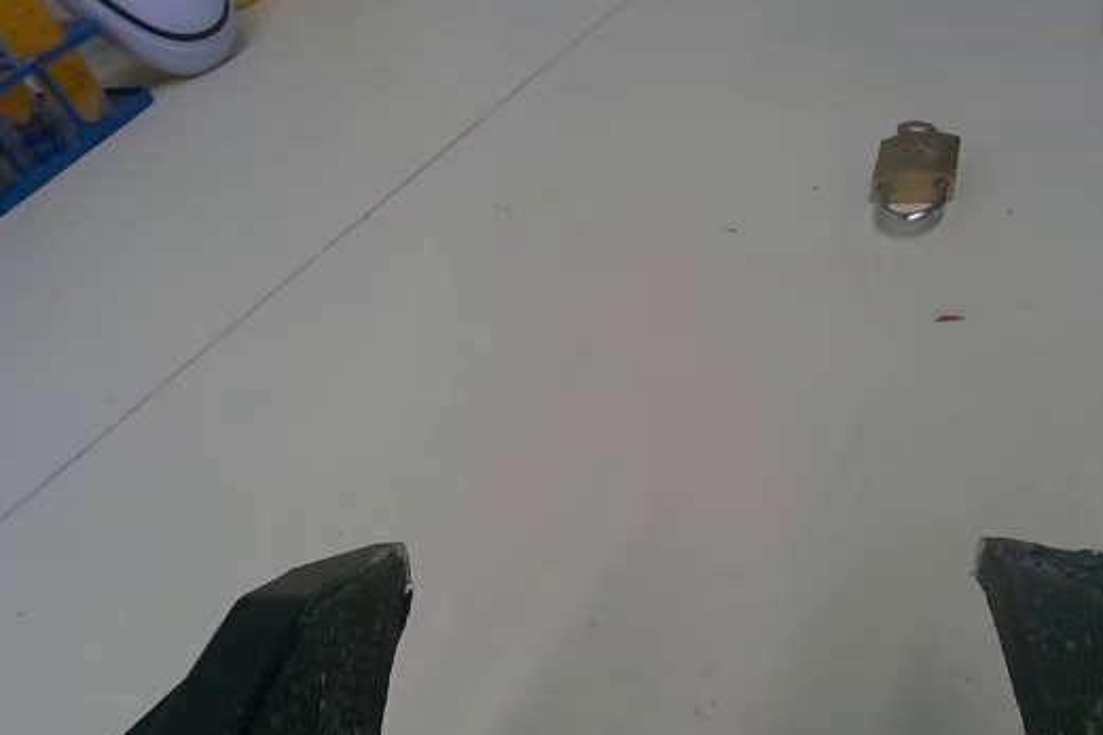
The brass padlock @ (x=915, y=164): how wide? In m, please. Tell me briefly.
Around 0.023 m, I'd say.
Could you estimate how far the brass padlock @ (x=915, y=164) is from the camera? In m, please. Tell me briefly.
Approximately 0.234 m.
